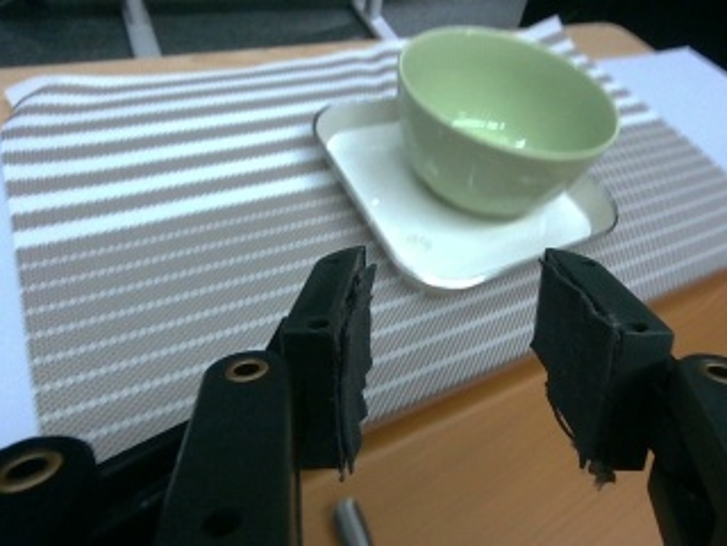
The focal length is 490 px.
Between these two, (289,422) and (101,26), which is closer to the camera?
(289,422)

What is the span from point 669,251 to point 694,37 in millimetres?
951

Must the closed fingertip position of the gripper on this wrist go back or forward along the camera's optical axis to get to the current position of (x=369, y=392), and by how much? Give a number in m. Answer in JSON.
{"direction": "forward", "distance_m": 0.100}

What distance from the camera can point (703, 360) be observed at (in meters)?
0.067

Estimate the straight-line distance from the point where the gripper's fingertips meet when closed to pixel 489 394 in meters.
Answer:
0.115

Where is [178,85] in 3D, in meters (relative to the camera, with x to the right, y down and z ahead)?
(-0.121, -0.124, 0.338)

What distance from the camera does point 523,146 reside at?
31.1cm

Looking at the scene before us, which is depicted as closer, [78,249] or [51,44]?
[78,249]

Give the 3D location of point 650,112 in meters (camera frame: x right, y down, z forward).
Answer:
(0.244, -0.136, 0.395)

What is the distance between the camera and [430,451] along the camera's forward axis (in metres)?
0.195

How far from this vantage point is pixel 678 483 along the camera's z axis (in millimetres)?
63

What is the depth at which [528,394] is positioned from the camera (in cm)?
21.5

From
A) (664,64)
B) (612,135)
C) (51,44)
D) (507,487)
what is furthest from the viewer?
(51,44)

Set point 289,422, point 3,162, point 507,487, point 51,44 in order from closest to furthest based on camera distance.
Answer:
point 289,422, point 507,487, point 3,162, point 51,44

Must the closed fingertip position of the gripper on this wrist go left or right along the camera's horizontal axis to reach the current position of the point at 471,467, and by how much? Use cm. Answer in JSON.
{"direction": "right", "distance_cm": 2.3}

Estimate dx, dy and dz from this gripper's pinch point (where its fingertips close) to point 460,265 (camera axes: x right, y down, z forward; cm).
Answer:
(3.2, -1.2, 14.9)

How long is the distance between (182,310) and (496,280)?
0.505ft

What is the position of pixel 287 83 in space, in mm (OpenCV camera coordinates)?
(-52, -133, 351)

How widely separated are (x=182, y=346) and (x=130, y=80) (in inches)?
8.48

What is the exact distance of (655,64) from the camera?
0.455 meters

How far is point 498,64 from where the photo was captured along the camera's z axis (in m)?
0.298

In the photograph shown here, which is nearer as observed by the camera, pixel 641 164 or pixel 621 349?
pixel 621 349

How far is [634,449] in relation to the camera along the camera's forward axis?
0.074 meters

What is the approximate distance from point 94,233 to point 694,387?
0.839 feet

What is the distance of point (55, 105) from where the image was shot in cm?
30.5

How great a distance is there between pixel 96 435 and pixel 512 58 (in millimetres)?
289

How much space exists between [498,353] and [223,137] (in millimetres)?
203
